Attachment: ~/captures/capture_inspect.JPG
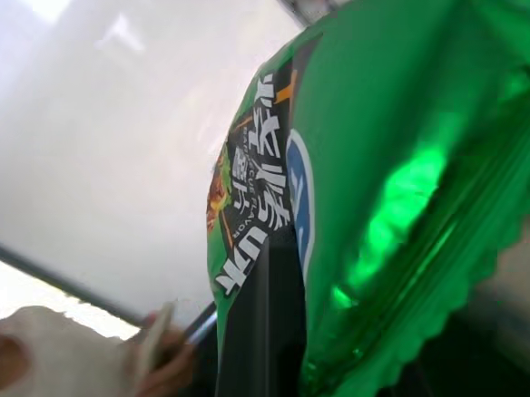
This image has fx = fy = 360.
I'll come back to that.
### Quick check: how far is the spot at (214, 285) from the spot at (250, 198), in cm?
3.9cm.

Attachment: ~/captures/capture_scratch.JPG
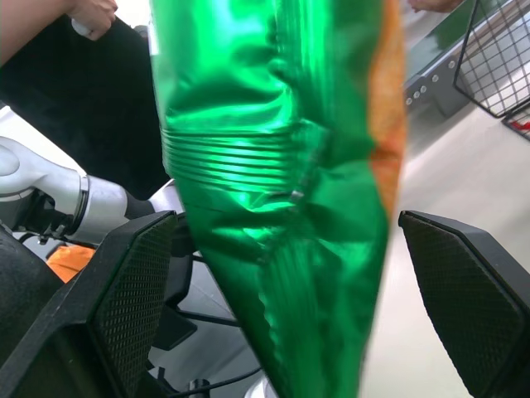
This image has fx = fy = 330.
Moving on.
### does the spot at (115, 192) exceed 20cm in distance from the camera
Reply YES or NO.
YES.

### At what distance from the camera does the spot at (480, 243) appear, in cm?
7.2cm.

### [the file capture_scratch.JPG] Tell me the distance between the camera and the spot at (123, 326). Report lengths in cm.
6.6cm.

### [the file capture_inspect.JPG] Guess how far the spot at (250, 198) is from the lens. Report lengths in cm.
12.7cm.

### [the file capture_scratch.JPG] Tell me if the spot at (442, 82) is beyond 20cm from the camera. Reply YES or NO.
YES.

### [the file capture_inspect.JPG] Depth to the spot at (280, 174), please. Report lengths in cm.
10.9cm.

